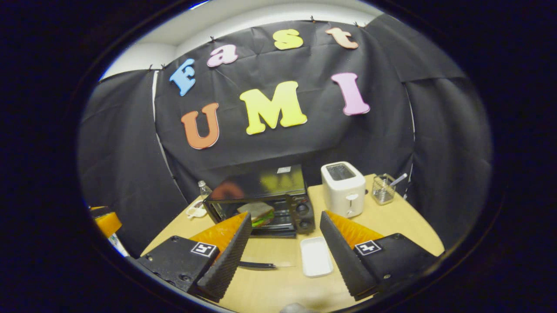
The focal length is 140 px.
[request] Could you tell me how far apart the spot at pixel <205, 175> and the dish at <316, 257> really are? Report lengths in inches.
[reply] That's roughly 33 inches.
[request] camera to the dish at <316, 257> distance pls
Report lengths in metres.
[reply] About 0.28 metres.
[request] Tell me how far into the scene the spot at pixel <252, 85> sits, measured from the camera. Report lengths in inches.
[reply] Roughly 28 inches from the viewpoint.
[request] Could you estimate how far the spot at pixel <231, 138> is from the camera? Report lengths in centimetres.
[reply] The camera is 78 centimetres from the spot at pixel <231, 138>.
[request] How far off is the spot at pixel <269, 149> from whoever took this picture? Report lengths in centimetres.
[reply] About 77 centimetres.
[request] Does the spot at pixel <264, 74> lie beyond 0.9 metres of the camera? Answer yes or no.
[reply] no
